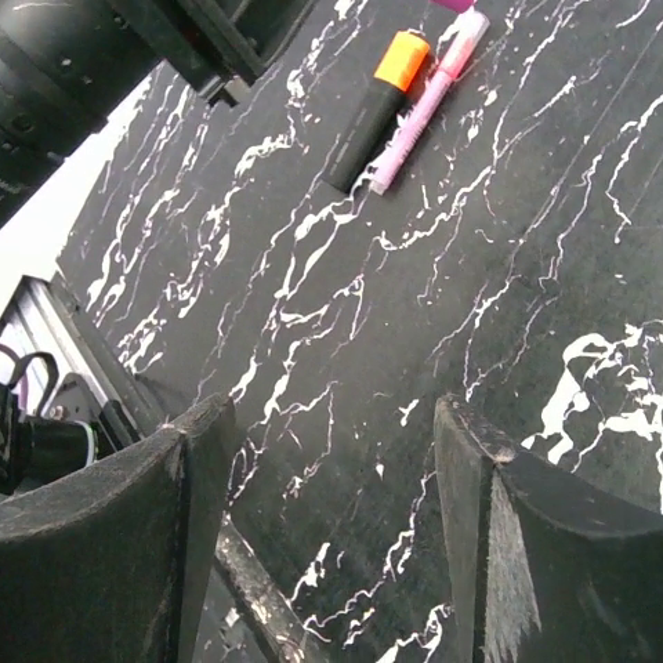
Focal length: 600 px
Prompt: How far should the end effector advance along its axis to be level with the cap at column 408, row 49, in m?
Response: 0.294

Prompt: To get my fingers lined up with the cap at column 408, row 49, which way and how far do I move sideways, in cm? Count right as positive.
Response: +4.0

